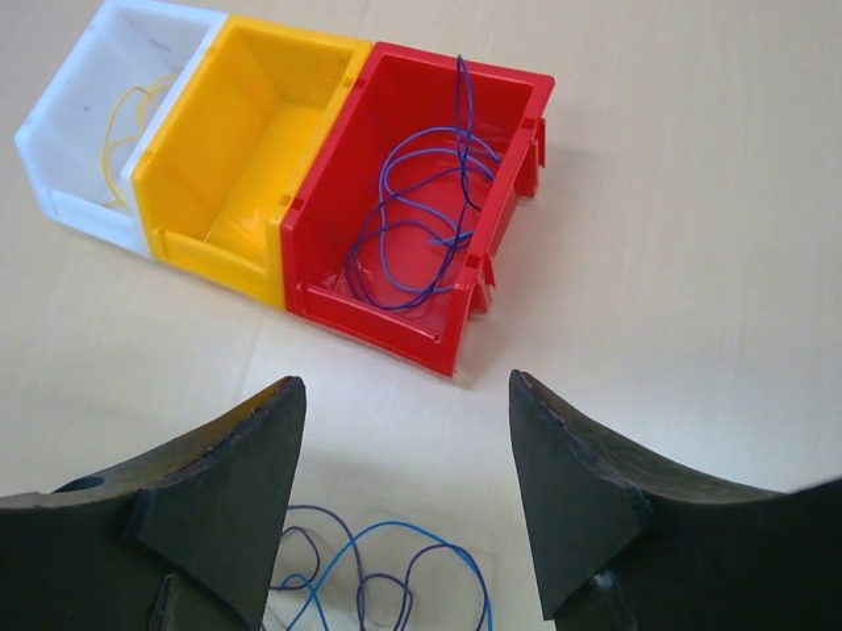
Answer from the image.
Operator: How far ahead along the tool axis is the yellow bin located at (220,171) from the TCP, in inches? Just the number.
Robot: 10.8
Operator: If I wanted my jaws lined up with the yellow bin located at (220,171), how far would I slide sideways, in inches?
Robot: left 6.1
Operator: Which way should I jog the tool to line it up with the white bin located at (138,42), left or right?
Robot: left
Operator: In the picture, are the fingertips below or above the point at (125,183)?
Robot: below
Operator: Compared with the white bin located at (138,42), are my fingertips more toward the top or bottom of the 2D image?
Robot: bottom
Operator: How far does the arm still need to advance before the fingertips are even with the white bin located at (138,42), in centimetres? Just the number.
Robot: 37.6
